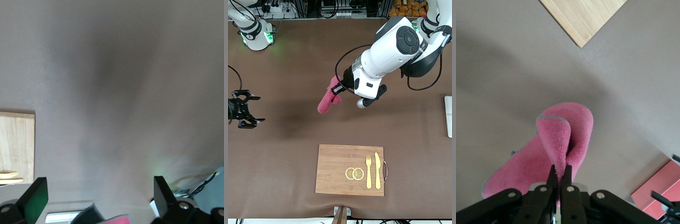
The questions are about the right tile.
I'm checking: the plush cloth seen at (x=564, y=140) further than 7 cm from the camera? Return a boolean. True
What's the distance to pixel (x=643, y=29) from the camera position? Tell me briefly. 49.5 cm from the camera.
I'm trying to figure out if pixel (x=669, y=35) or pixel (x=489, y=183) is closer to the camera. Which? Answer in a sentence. Pixel (x=489, y=183) is in front.
